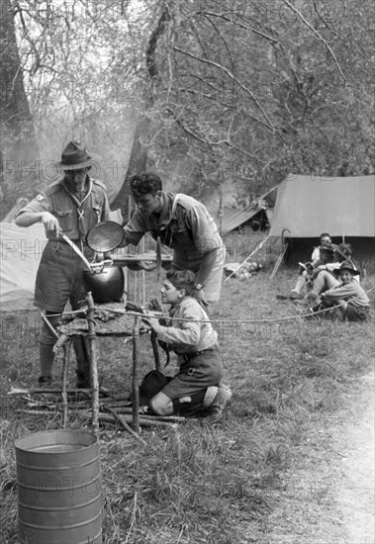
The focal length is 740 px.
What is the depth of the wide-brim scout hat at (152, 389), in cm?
480.9
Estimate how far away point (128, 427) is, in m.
4.344
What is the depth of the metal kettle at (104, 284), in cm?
475.4
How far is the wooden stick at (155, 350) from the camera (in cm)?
495.7
